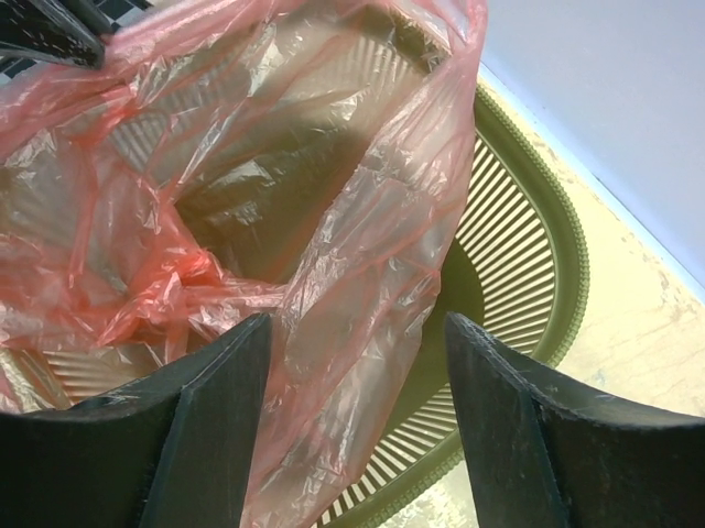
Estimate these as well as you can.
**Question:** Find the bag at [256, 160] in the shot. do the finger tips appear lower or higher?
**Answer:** lower

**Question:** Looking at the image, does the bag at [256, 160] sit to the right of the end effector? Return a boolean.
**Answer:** false

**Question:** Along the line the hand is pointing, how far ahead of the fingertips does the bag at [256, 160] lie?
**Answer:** 5.3 in

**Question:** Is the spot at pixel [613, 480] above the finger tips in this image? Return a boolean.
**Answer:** false

